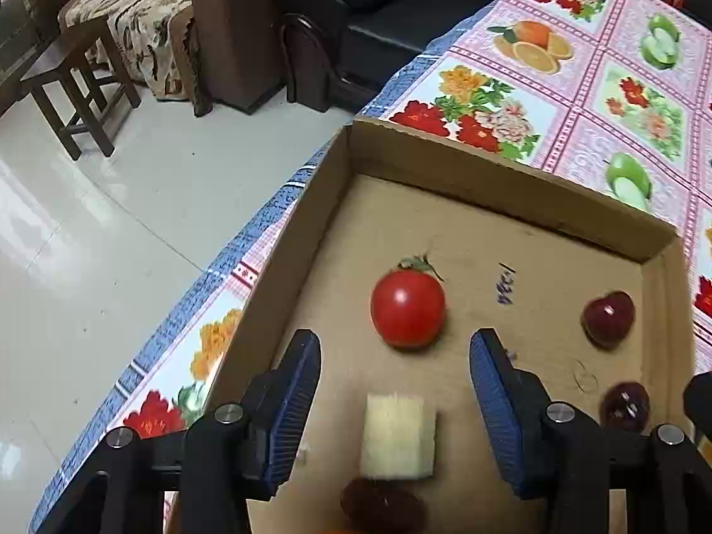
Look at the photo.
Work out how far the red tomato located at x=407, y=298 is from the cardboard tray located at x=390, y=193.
3 inches
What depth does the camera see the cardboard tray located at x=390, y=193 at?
9 inches
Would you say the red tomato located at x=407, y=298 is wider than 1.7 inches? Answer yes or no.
no
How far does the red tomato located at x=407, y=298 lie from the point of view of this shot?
6 inches
